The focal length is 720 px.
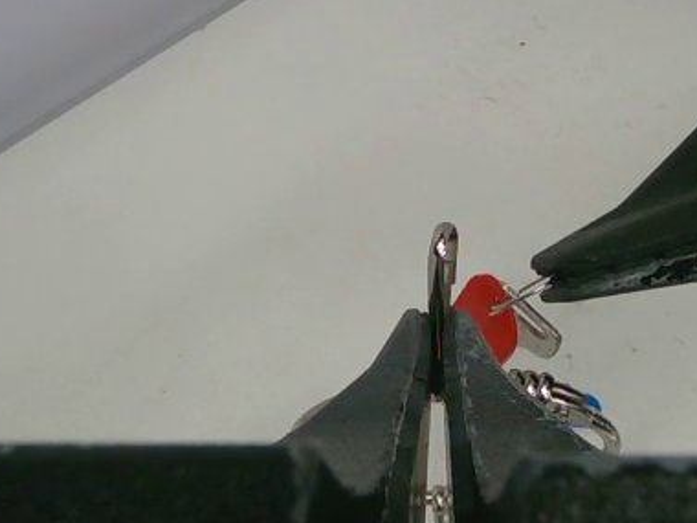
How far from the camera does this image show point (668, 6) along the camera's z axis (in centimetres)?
62.4

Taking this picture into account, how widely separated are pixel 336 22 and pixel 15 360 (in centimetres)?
40.0

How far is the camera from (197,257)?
0.566 meters

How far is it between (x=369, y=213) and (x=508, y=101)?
0.158 m

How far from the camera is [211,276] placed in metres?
0.554

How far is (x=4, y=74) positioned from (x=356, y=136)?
12.42 inches

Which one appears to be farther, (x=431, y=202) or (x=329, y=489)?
(x=431, y=202)

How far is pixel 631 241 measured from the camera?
0.141 m

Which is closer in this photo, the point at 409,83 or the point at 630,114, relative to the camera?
the point at 630,114

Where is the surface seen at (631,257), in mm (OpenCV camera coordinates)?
(59, -1, 143)

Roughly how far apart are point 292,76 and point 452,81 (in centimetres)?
14.6

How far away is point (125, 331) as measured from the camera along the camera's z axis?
0.542 meters

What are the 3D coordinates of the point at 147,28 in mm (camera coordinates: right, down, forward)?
(-193, -226, 718)

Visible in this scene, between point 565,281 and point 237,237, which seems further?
point 237,237

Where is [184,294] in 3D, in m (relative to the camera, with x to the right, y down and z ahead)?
(-0.119, 0.024, 0.549)

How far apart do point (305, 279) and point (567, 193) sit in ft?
0.681

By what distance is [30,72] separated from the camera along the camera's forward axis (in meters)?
0.672

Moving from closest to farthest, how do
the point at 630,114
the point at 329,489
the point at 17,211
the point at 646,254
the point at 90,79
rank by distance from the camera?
the point at 329,489, the point at 646,254, the point at 630,114, the point at 17,211, the point at 90,79

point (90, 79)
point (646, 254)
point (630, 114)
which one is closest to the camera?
point (646, 254)

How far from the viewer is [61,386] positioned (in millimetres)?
526

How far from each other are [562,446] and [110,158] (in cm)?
61.7

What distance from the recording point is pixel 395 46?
2.154 ft

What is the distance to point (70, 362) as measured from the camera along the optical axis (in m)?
0.536
